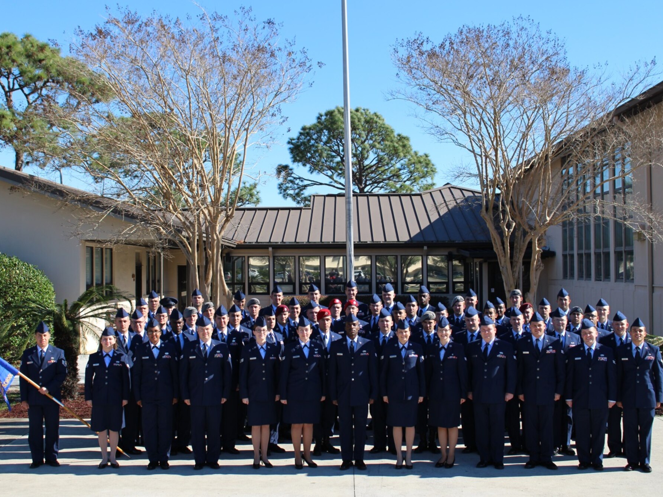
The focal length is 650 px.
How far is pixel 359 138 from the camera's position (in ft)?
146

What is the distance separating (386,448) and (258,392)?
2.00 m

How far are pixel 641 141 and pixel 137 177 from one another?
39.8 feet

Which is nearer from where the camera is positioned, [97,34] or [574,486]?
[574,486]

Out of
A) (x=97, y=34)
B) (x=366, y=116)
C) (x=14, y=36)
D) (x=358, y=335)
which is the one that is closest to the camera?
(x=358, y=335)

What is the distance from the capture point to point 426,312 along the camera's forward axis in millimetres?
8342

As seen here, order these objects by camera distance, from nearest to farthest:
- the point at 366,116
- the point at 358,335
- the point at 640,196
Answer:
the point at 358,335 < the point at 640,196 < the point at 366,116

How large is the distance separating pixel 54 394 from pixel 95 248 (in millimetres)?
11335

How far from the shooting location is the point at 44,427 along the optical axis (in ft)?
29.6

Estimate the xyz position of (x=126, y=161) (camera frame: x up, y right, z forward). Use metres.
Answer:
(2.03, -4.78, 15.14)

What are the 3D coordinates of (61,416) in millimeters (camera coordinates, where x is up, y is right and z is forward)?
(-2732, -4387, 10561)

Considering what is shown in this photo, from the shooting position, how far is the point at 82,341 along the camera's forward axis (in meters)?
14.7

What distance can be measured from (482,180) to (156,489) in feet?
38.3

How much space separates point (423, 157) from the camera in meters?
45.2

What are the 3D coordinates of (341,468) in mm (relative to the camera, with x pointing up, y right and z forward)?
(-2516, 119, 7486)

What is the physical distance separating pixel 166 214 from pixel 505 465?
1086 centimetres

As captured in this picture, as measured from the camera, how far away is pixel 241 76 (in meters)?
14.3

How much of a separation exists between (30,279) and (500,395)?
11.6 meters

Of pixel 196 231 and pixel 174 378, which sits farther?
pixel 196 231

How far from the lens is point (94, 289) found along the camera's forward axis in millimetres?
12333

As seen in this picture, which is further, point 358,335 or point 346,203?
point 346,203

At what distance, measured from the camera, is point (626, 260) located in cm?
1855

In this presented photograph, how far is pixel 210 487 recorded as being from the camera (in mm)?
6920
